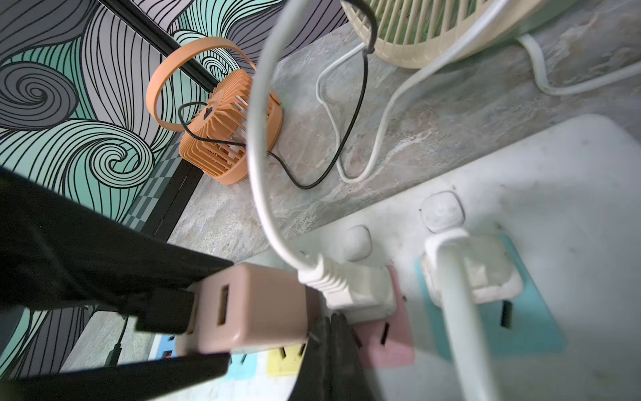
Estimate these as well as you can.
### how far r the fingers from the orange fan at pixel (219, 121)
24.3 cm.

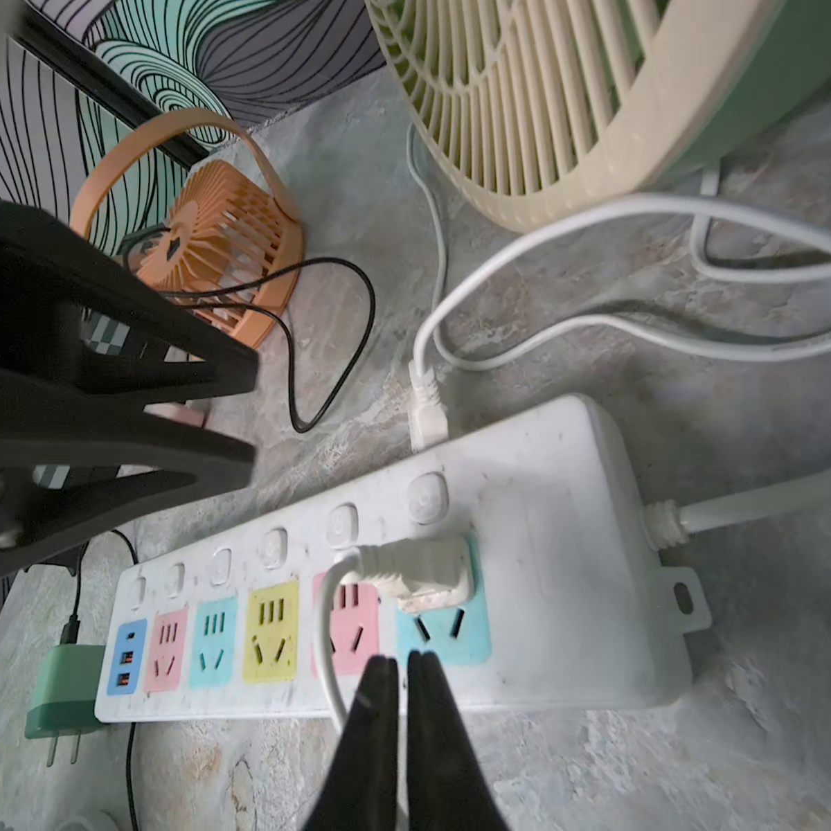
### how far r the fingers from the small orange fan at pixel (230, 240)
28.3 cm.

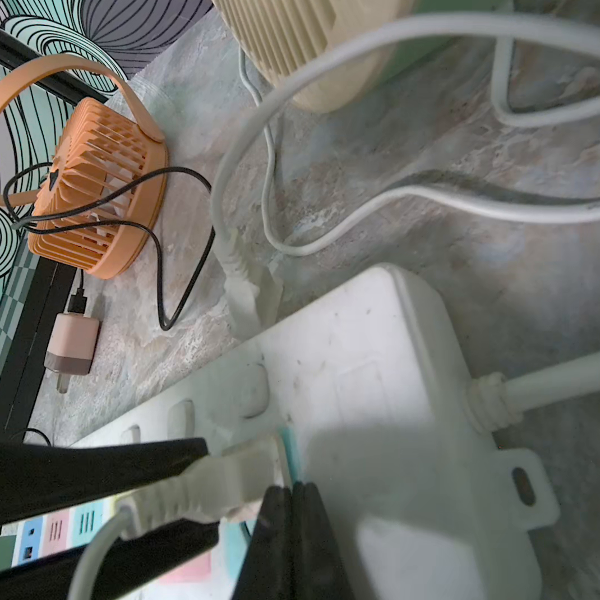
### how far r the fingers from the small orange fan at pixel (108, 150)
27.7 cm.

